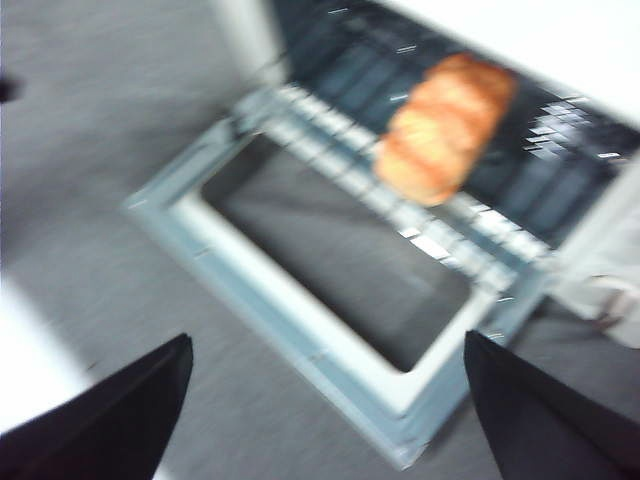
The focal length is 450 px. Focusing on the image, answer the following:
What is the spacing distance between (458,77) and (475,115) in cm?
2.6

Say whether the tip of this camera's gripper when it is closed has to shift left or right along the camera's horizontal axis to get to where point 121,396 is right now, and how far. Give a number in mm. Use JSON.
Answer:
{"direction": "left", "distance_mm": 41}

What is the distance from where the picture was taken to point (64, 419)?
0.08 meters

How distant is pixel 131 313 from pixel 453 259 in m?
0.27

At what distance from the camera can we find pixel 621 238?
0.739 feet

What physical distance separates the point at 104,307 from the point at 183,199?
117 mm

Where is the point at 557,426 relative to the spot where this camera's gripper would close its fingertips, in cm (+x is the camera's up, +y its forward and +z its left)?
(-0.3, -4.3, -3.9)

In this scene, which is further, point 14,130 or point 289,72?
point 14,130

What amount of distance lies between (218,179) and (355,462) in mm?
272

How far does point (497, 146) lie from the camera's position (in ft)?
1.26

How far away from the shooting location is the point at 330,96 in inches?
16.62

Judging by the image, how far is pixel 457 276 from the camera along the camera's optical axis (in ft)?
1.20

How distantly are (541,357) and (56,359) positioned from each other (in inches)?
15.06

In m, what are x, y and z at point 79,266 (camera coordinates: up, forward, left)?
(-0.025, 0.410, 0.224)

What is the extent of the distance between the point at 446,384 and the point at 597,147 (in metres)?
0.22

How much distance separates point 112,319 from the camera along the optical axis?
0.38 meters

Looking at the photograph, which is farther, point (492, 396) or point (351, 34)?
point (351, 34)

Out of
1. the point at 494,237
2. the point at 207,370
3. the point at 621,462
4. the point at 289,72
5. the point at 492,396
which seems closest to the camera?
the point at 621,462

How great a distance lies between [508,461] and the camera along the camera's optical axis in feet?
0.32

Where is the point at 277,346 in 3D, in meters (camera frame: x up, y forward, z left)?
(-0.086, 0.357, 0.040)

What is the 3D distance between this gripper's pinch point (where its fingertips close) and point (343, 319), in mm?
240

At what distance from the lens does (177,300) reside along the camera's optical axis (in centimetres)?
38.5

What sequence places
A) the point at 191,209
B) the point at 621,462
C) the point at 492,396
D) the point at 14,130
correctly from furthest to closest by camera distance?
the point at 14,130 > the point at 191,209 > the point at 492,396 > the point at 621,462

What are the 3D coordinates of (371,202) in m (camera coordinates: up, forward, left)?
(0.032, 0.401, -0.039)

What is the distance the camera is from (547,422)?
3.25 inches

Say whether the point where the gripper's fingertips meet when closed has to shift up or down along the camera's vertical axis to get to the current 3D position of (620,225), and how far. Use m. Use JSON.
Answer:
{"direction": "up", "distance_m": 0.036}

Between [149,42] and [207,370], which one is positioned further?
[149,42]
